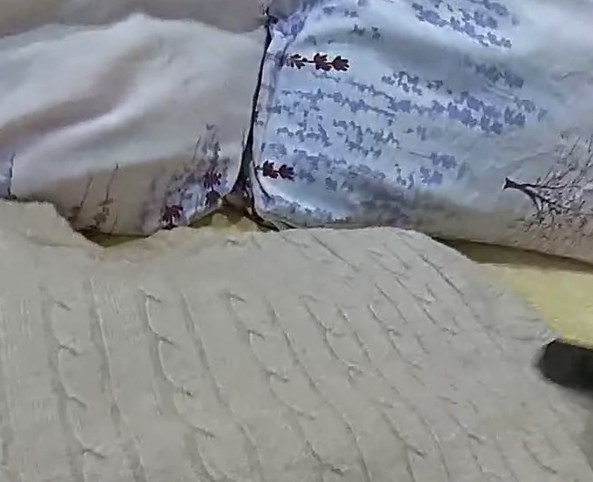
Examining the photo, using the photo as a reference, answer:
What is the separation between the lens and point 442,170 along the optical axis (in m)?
0.317

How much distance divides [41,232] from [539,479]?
215 mm

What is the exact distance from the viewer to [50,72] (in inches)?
8.75

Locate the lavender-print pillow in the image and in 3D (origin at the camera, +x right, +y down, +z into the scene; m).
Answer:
(453, 55), at (0.092, -0.114, 0.298)

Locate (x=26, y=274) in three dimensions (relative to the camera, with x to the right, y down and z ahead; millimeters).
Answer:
(-95, 8, 172)

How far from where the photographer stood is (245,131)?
308mm

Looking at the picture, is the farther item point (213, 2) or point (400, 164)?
point (400, 164)

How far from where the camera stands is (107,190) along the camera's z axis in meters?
0.254

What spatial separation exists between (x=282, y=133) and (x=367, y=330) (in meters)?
0.147

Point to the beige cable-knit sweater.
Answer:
[252, 447]

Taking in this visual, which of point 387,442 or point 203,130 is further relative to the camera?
point 203,130

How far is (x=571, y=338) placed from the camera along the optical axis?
32.5 cm

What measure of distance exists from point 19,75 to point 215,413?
181 millimetres

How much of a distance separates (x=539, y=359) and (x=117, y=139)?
0.715 feet

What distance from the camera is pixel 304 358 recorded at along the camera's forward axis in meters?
0.170

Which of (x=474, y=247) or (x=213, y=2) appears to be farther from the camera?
(x=474, y=247)

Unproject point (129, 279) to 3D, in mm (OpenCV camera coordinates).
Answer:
(-59, 12, 183)

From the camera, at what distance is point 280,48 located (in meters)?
0.304

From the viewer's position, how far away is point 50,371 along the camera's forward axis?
5.42 inches
